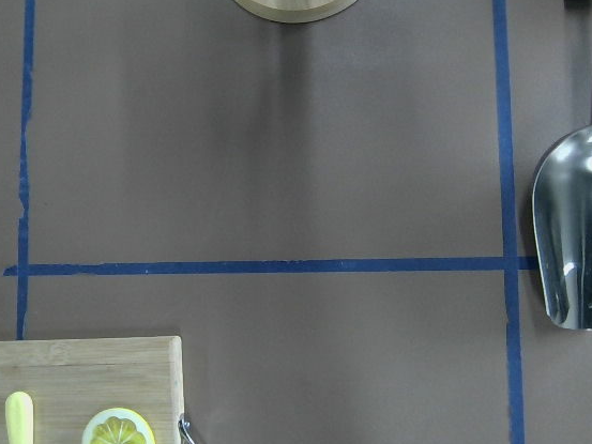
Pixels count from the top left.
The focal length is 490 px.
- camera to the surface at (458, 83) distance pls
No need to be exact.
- 0.39 metres or so.
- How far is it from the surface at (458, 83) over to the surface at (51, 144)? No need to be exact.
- 0.35 metres
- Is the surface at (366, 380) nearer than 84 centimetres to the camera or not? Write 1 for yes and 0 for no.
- 1
